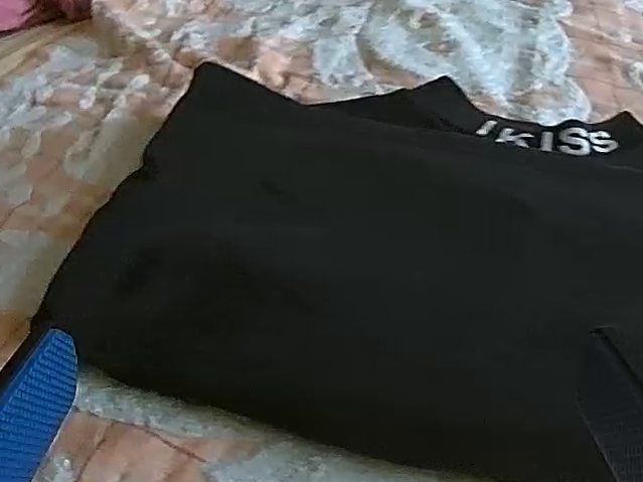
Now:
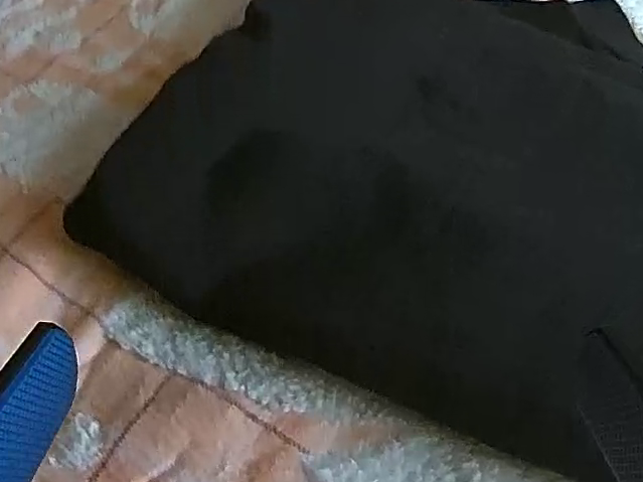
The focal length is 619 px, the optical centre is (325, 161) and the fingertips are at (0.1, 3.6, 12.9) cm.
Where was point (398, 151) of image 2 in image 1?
[250, 247]
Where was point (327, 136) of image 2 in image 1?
[198, 245]
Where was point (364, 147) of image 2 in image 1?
[228, 245]
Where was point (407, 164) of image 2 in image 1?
[256, 255]
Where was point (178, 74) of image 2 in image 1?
[97, 213]
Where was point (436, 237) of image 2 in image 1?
[283, 303]
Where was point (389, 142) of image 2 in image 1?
[244, 241]
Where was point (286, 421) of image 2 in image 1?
[189, 443]
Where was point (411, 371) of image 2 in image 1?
[278, 402]
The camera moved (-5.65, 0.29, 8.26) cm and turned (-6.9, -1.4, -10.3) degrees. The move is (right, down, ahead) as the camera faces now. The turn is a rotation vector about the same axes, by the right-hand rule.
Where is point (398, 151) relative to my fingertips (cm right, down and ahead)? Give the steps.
Same point in image 1: (250, 247)
Lens distortion: small
Without the rotation = (250, 247) rotated by (6.9, 1.4, 10.3) degrees = (258, 159)
Disparity in x = 258 - 398 = -140 px
Pixels from centre = 258 - 325 = -67 px
Depth = (focal length · move right - pixels from centre · move ahead) / disparity = (619 · (-5.65) - (-67) · 8.26) / (-140) = (-3497.35 - (-553.42)) / (-140) = -2943.93 / (-140) = 21.0 cm
Right of the camera = (x - centre x) · depth / focal length = (398 - 325) · 21.0 / 619 = 2.5 cm
Down from the camera = (y - centre y) · depth / focal length = (151 - 161) · 21.0 / 619 = -0.3 cm
Offset = (right, down, depth) - fingertips = (2.5, -0.3, 21.0) - (0.1, 3.6, 12.9) = (2.4, -3.9, 8.1) cm
Between the fingers? no
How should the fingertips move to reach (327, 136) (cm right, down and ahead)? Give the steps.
Same point in image 1: (198, 245)
Lens distortion: small
Without the rotation = (198, 245) rotated by (6.9, 1.4, 10.3) degrees = (208, 148)
Disparity in x = 208 - 327 = -119 px
Pixels from centre = 208 - 325 = -117 px
Depth = (focal length · move right - pixels from centre · move ahead) / disparity = (619 · (-5.65) - (-117) · 8.26) / (-119) = (-3497.35 - (-966.42)) / (-119) = -2530.93 / (-119) = 21.3 cm
Right of the camera = (x - centre x) · depth / focal length = (327 - 325) · 21.3 / 619 = 0.1 cm
Down from the camera = (y - centre y) · depth / focal length = (136 - 161) · 21.3 / 619 = -0.9 cm
Offset = (right, down, depth) - fingertips = (0.1, -0.9, 21.3) - (0.1, 3.6, 12.9) = (0.0, -4.5, 8.4) cm
Between the fingers? no
